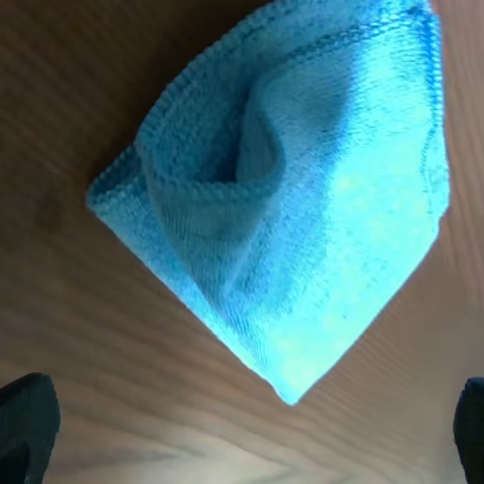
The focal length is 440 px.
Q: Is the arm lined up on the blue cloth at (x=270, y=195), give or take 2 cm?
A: No.
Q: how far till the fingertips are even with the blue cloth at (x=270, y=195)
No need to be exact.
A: 4 cm ahead.
